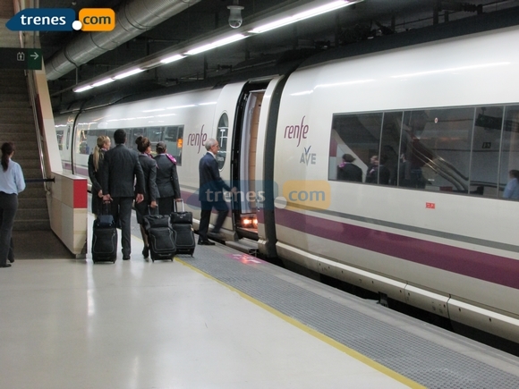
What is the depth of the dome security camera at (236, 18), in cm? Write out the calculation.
Opposite edges: (235, 4), (235, 28)
Actual size ≈ 34.2 cm
Size in pixels = 28 - 4 = 24 px
Focal length ≈ 690 px
Distance from the camera = focal length * actual size / size in pixels = 690 * 34.2 / 24 = 983.3 cm
